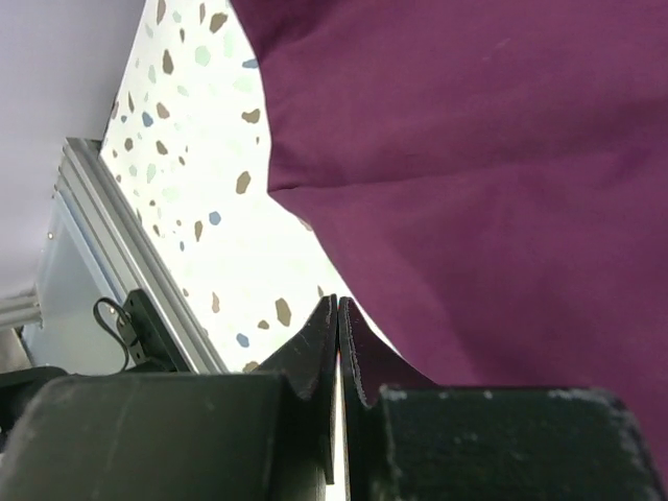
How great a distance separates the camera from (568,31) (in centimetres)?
16.4

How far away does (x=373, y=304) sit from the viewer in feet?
0.755

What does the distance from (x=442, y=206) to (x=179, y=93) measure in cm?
24.5

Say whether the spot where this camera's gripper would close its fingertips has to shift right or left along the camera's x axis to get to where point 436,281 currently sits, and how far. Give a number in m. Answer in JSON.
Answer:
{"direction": "right", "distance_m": 0.048}

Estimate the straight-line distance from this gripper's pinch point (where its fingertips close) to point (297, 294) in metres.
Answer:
0.138

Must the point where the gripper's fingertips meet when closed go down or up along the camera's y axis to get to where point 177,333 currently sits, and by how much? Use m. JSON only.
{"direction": "down", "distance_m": 0.053}

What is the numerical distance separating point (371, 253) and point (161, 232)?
24.1 centimetres

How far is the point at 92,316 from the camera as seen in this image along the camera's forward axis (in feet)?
1.642

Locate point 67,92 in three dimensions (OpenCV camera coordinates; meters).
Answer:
(-0.276, -0.165, 0.406)

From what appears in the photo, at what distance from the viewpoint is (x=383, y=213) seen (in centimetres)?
21.6

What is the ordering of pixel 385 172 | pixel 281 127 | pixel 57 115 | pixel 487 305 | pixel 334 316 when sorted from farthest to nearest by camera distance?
pixel 57 115
pixel 281 127
pixel 385 172
pixel 487 305
pixel 334 316

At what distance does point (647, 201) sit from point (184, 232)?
323 millimetres

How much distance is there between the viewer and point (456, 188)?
0.195 m

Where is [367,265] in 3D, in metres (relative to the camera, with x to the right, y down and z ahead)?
(0.014, 0.005, 0.227)

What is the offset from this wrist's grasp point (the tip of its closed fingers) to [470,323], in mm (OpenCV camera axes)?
(62, 13, 45)

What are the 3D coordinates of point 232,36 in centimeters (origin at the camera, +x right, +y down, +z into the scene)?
(-7.6, -15.2, 28.0)

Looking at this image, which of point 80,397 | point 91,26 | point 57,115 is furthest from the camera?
point 57,115

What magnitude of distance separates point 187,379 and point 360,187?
7.88 inches

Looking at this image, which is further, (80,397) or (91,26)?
(91,26)

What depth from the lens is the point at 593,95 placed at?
162 millimetres

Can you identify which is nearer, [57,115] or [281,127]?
[281,127]

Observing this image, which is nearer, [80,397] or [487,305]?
[80,397]

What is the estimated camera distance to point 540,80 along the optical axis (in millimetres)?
173

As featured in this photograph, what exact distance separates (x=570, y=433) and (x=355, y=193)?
0.202 meters

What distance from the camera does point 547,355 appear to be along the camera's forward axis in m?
0.178

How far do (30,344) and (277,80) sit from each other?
2.244ft

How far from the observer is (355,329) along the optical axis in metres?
0.108
